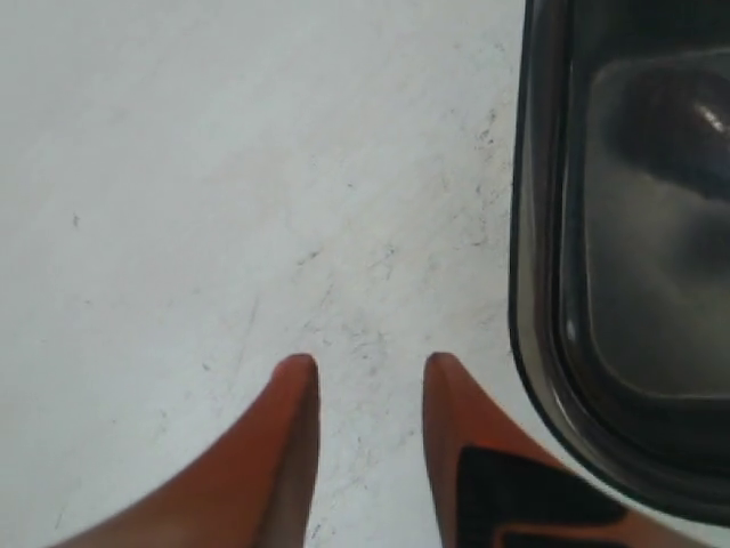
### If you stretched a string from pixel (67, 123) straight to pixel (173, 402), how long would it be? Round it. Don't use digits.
Fourteen centimetres.

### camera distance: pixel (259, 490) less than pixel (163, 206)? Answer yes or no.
Yes.

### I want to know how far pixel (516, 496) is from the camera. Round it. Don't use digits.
Seven centimetres.

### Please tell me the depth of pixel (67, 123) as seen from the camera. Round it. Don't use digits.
Twenty-seven centimetres.

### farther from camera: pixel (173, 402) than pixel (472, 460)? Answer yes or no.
Yes.

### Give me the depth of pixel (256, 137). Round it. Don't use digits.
Twenty-four centimetres.

